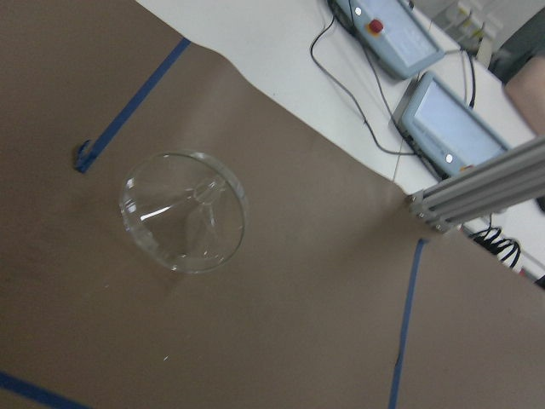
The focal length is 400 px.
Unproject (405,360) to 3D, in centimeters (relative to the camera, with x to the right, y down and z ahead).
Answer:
(16.1, 18.6, 48.0)

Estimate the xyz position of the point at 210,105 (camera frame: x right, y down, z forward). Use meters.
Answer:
(-0.072, -0.117, 0.457)

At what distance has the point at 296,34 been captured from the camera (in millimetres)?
769

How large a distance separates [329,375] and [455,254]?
31.4 cm

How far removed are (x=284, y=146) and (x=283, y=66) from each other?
0.258 m

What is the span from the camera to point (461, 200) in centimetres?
50.4

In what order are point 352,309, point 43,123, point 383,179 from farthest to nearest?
1. point 383,179
2. point 352,309
3. point 43,123

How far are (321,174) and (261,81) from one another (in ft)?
0.643

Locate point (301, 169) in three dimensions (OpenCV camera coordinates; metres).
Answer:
(0.037, -0.047, 0.500)

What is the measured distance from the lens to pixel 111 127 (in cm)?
38.1

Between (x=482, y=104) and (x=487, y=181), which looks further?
(x=482, y=104)

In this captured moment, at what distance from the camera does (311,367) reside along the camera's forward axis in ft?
1.335

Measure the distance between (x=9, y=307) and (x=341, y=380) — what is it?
317mm

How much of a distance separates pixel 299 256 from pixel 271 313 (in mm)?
75

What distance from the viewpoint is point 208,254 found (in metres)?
0.388

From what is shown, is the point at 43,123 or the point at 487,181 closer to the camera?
the point at 43,123

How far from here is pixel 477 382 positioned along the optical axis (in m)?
0.533

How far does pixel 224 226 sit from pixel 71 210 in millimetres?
142

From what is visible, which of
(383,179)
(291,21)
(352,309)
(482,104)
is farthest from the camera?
(482,104)

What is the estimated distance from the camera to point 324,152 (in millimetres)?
541

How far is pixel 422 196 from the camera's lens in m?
0.549

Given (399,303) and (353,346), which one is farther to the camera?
(399,303)

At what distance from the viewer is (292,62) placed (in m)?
0.724
